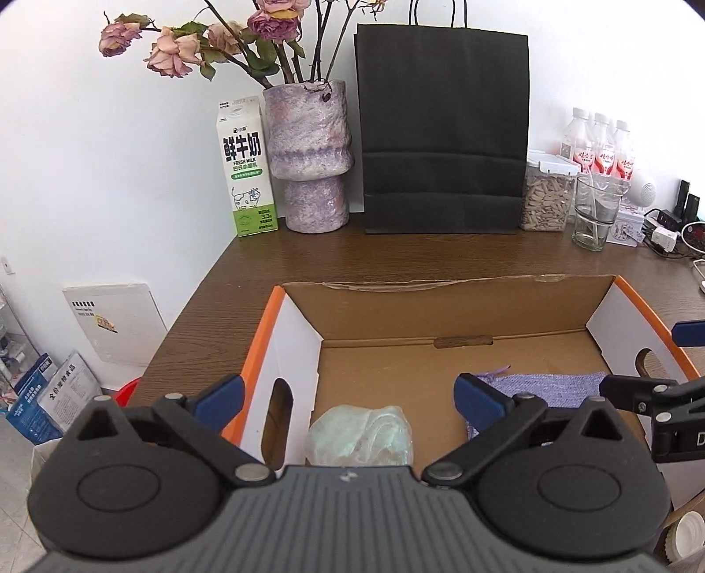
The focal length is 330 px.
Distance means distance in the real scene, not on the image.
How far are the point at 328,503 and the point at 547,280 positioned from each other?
0.922ft

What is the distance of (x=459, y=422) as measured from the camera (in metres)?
0.229

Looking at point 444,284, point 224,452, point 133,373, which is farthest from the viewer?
point 133,373

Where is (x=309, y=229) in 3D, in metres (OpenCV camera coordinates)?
(-0.064, -0.106, 0.524)

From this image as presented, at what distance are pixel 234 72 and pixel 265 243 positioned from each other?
0.329 metres

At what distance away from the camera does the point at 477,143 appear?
1.385 ft

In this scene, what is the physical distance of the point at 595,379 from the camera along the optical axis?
228 mm

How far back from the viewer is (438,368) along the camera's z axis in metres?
0.276

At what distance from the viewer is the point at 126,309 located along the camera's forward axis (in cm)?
80.2

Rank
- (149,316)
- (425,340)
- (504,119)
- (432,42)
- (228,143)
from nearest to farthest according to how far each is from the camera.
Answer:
(425,340)
(432,42)
(504,119)
(228,143)
(149,316)

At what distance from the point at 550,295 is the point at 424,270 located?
0.179m

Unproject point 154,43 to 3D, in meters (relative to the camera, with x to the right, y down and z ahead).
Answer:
(-0.239, -0.308, 0.260)

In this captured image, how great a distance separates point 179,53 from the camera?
275mm

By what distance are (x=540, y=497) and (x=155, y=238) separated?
0.814 meters

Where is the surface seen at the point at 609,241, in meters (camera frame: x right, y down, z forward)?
(0.476, -0.097, 0.459)

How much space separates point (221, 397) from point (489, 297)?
0.235 metres

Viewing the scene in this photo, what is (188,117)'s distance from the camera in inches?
20.26

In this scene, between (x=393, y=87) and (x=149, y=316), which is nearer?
(x=393, y=87)

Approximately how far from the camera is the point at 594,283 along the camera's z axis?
256 mm

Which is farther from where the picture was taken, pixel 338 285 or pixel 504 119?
pixel 504 119

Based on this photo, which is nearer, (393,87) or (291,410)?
(291,410)

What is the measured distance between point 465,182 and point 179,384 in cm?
46.1

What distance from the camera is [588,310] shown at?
0.900 ft
